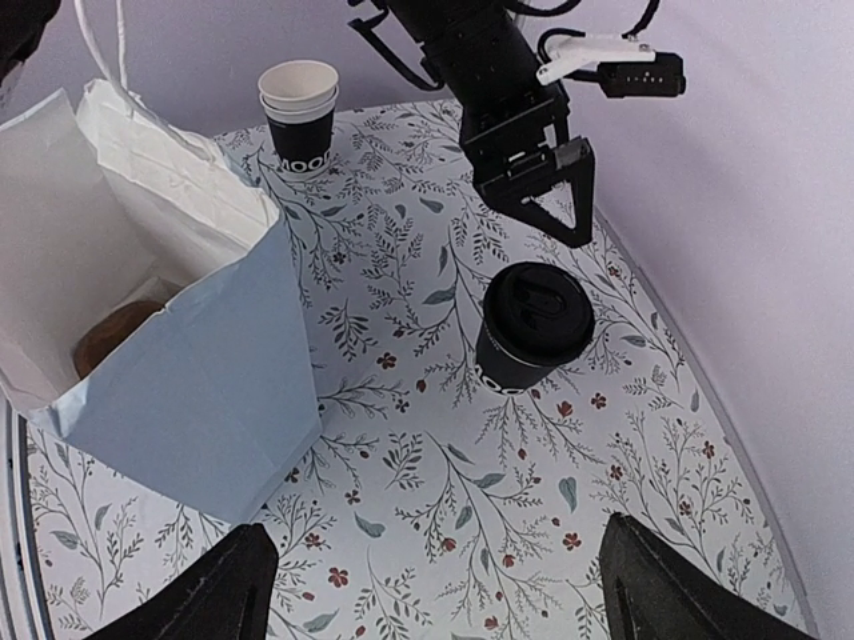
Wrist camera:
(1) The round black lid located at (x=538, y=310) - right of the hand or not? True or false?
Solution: true
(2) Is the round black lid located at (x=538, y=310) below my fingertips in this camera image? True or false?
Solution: false
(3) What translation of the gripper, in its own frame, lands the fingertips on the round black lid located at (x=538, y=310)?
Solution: 7.9 cm right; 4.7 cm down; 23.4 cm forward
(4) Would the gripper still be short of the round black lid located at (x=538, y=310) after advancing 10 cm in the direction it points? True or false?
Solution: true
